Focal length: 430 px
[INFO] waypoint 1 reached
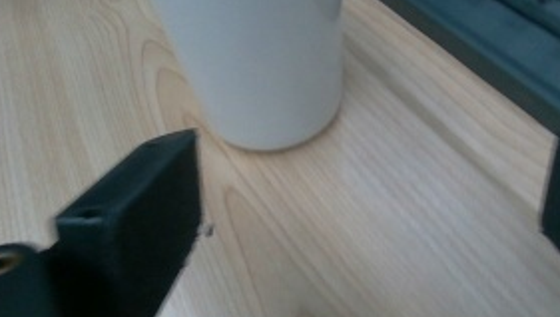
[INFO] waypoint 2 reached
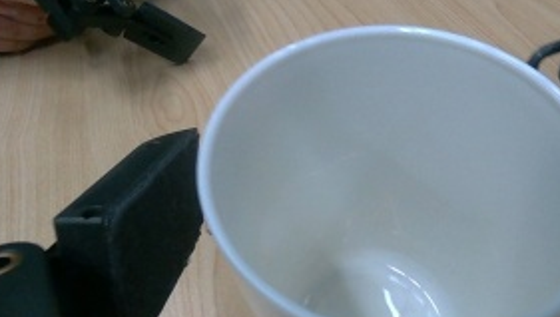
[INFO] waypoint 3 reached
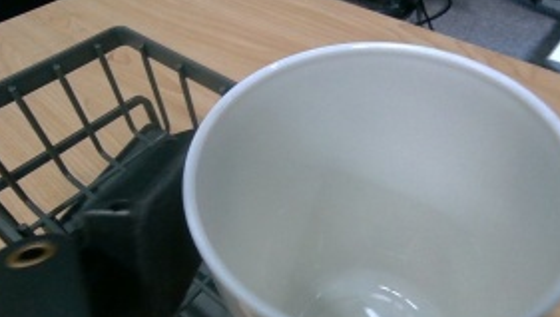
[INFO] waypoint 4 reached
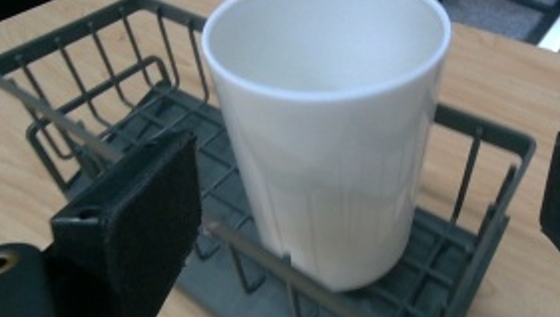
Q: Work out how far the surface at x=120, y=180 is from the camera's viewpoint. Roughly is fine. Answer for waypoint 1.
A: 8 cm or so.
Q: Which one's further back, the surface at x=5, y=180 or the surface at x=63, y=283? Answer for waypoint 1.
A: The surface at x=5, y=180 lies farther out.
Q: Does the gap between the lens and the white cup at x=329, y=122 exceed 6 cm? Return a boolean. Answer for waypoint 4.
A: True
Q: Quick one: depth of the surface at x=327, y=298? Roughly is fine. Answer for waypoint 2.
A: That's 14 cm.
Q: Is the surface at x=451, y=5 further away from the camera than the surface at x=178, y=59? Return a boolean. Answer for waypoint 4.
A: True
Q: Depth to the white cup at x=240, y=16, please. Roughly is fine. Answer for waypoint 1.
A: 13 cm from the camera.
